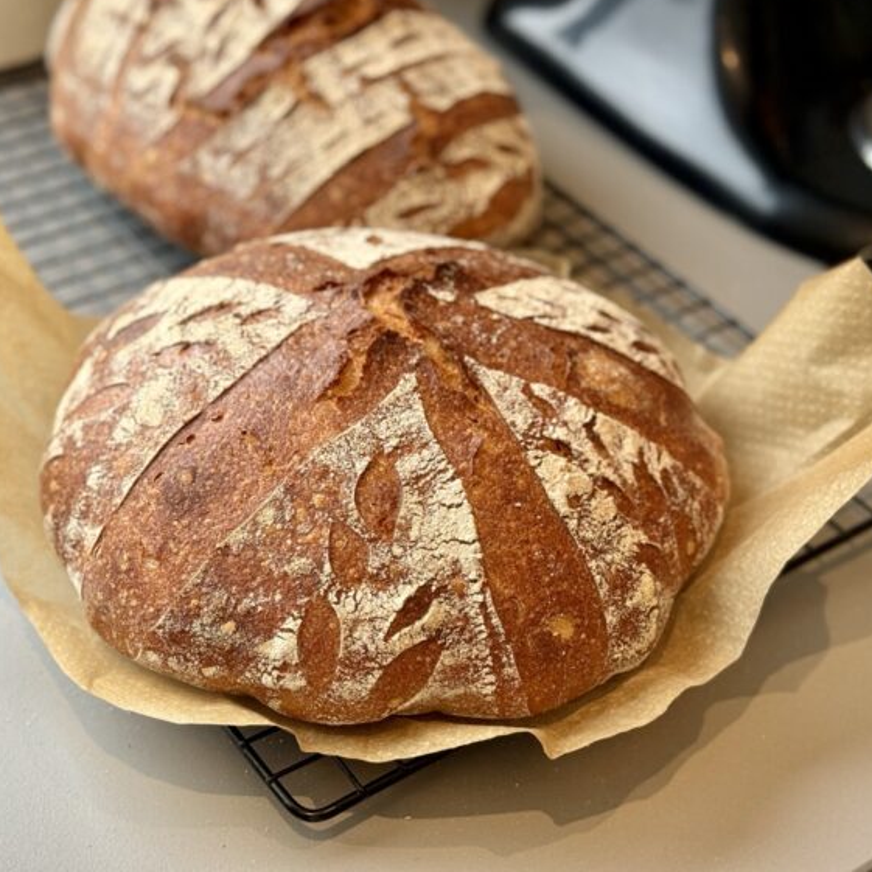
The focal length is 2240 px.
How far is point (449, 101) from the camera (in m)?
0.954
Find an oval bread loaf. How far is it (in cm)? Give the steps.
Location: (381, 481)
Edges: (45, 462), (726, 495)
Span in pixels = sqrt((726 - 45)^2 + (495 - 462)^2) = 682 px
Physical span: about 22.5 cm
Depth = focal length * physical span / span in pixels = 2240 * 22.5 / 682 = 73.9 cm
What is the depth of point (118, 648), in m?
0.744
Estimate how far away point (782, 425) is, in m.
0.829
